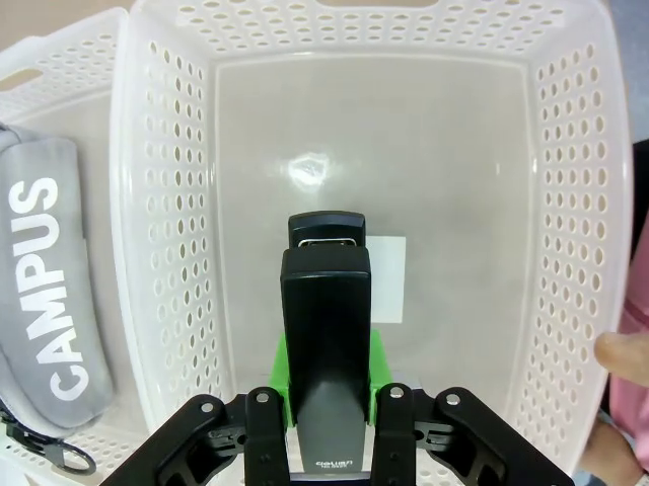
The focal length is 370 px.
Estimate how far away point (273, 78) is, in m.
0.19
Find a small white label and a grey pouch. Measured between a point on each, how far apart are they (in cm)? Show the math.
Small white label: at (386, 250), depth: about 20.2 cm
Grey pouch: at (55, 379), depth: about 18.6 cm
Gap across the image: about 22.9 cm
Depth gap = 20.2 - 18.6 = 1.6 cm
Straight-line distance = sqrt(gap across the image^2 + depth gap^2) = sqrt(22.9^2 + 1.6^2) = 23.0 cm
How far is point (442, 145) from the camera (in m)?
0.19
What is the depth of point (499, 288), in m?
0.20
